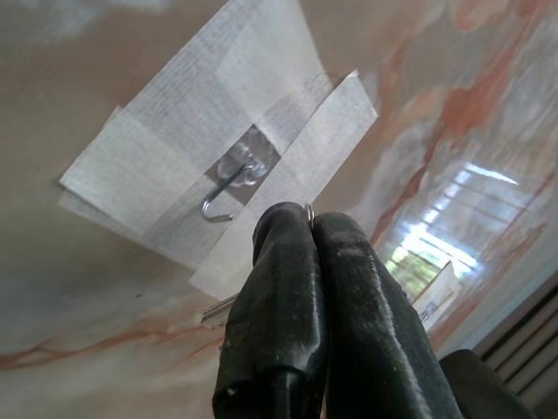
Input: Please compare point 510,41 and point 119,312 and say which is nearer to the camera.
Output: Should be point 119,312.
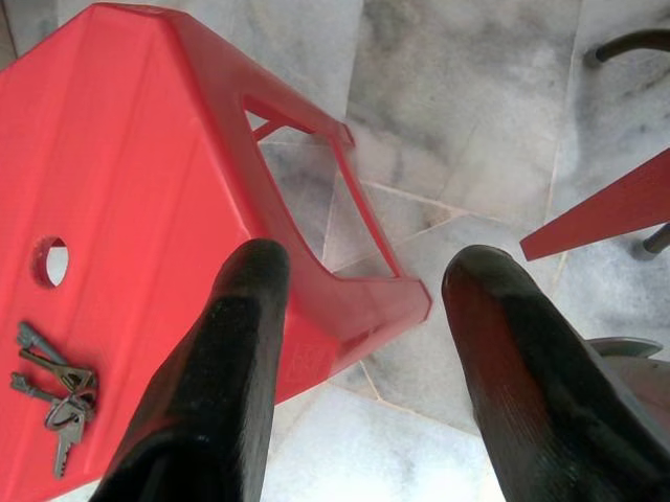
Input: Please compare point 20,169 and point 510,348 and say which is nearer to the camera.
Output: Should be point 510,348.
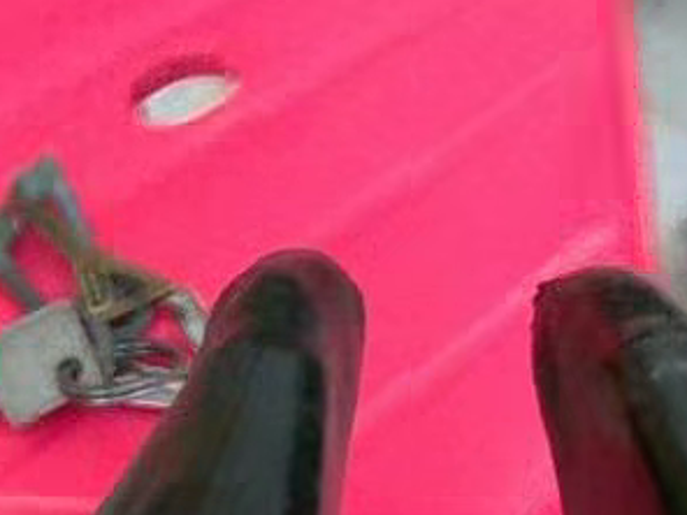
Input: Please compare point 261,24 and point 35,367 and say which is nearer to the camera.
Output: Should be point 35,367.
